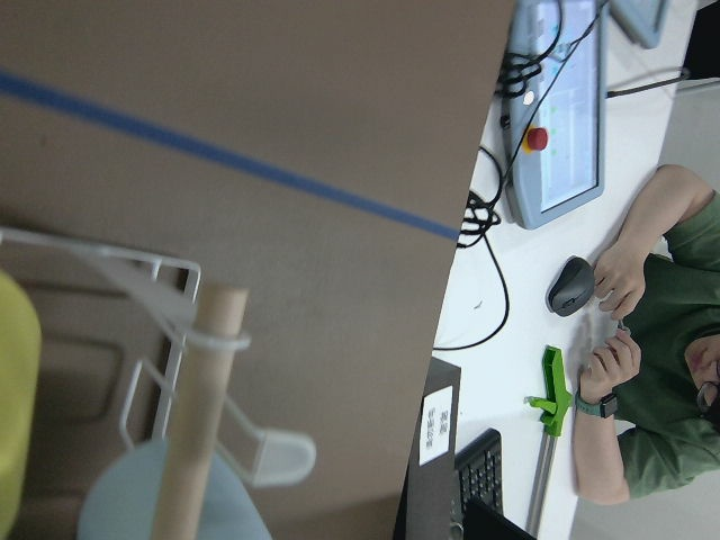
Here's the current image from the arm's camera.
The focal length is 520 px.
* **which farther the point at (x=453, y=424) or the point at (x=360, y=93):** the point at (x=453, y=424)
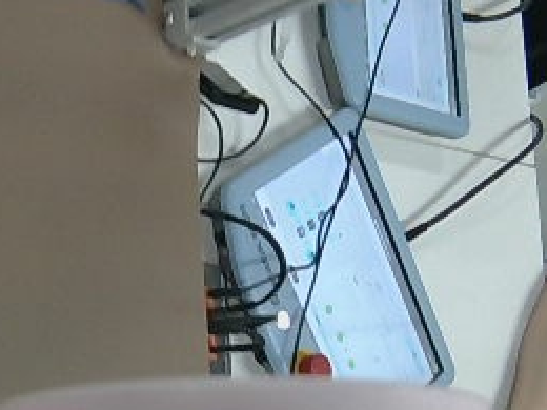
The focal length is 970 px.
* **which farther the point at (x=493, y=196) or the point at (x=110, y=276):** the point at (x=493, y=196)
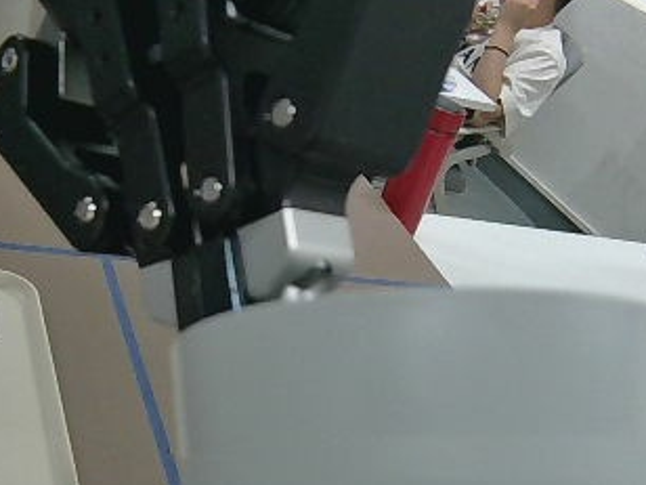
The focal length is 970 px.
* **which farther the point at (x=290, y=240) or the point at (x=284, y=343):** the point at (x=290, y=240)
